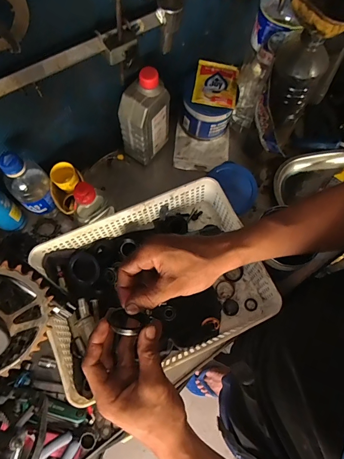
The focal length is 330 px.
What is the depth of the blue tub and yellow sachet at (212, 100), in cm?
64.8
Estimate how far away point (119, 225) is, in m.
0.489
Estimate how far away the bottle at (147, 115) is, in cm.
57.2
